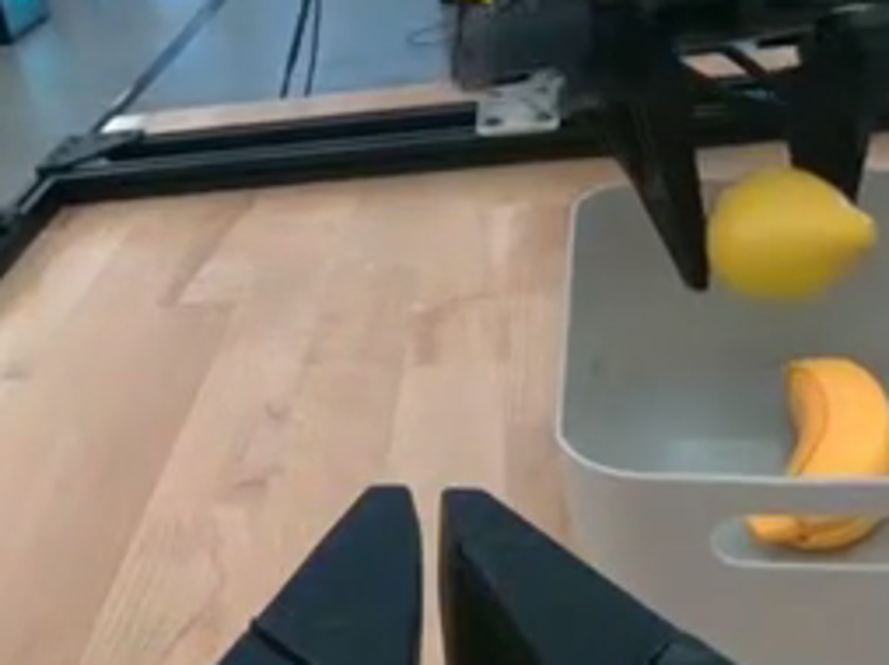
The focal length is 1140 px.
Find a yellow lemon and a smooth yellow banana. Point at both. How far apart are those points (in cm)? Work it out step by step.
Yellow lemon: pixel (792, 232), depth ≈ 34.8 cm
Smooth yellow banana: pixel (838, 397), depth ≈ 37.7 cm
Gap across the image ≈ 5.8 cm
Depth gap = 37.7 − 34.8 = 2.9 cm
Total distance = √(gap across the image² + depth gap²) = √(5.8² + 2.9²) = 6.5 cm
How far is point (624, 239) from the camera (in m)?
0.447
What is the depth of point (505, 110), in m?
0.708
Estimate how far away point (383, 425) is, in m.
0.471
